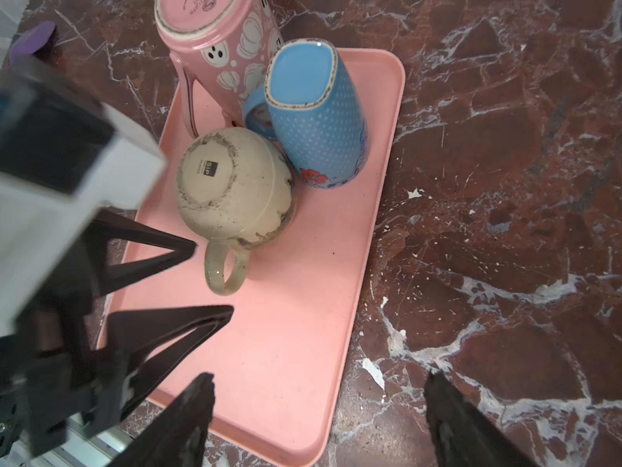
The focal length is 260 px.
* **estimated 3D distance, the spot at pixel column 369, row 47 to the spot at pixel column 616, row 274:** 29.5 cm
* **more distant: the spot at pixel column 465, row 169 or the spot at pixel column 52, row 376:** the spot at pixel column 465, row 169
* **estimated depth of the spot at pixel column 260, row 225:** 21.1 cm
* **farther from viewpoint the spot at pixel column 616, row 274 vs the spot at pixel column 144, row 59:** the spot at pixel column 144, row 59
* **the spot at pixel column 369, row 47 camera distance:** 28.7 cm
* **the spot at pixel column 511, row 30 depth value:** 25.2 cm
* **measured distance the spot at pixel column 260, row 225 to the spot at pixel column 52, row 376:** 13.7 cm
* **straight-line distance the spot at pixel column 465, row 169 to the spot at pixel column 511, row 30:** 13.8 cm
